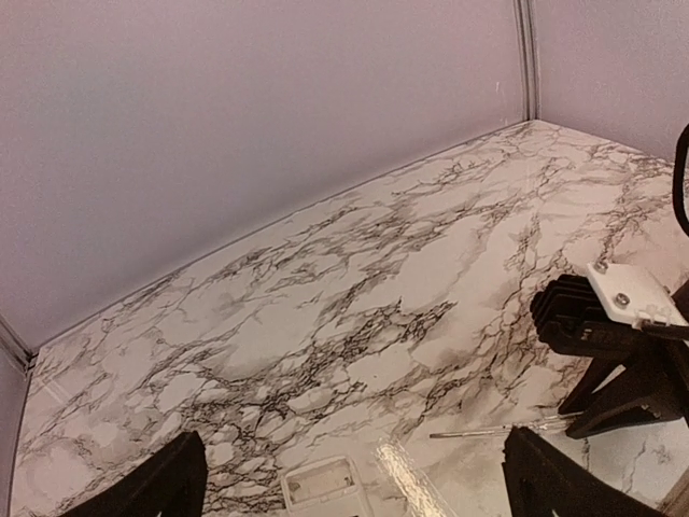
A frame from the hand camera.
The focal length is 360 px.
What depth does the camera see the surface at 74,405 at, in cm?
33.2 cm
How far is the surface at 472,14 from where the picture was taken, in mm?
593 mm
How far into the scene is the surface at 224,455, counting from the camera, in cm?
26.3 cm
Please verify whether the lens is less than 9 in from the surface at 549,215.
no
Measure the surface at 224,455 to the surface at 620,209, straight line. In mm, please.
546 mm
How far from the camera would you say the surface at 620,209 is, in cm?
40.1 cm
